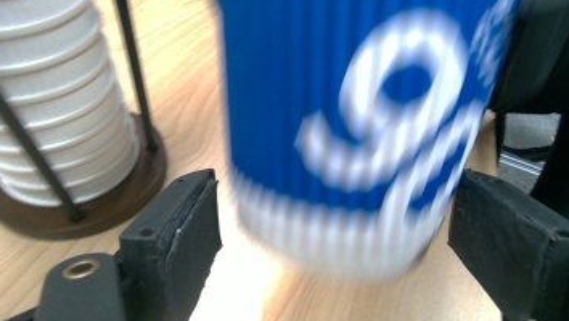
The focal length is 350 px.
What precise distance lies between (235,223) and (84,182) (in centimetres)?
8.9

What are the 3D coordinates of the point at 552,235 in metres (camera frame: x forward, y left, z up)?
(0.061, -0.049, -0.014)

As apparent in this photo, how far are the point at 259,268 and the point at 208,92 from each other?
0.17 meters

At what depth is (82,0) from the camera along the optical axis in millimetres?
154

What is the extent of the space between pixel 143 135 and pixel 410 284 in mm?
202

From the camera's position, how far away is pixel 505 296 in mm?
73

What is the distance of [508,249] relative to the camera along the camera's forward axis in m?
0.07

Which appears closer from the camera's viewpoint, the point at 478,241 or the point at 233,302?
the point at 478,241

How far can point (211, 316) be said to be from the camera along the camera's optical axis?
18.4 centimetres

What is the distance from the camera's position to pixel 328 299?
19.7 centimetres

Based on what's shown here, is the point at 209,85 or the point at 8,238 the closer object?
the point at 8,238

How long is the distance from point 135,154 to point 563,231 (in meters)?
0.22

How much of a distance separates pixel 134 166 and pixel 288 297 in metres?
0.13

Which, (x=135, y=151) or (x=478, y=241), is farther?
(x=135, y=151)

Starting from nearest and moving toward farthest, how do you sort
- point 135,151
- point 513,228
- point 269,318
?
point 513,228 → point 269,318 → point 135,151

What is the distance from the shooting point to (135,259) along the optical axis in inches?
2.79

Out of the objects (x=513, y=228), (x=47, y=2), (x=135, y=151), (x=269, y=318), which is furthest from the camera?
(x=135, y=151)

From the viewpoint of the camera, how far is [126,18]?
0.575ft

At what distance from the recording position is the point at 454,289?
0.21 m

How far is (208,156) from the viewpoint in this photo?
25.9 centimetres

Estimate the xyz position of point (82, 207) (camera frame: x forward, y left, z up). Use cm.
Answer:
(20.6, 11.7, -2.8)

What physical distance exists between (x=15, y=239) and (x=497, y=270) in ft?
0.78

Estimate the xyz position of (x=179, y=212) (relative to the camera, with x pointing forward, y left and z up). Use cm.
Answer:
(8.1, 2.4, -1.2)
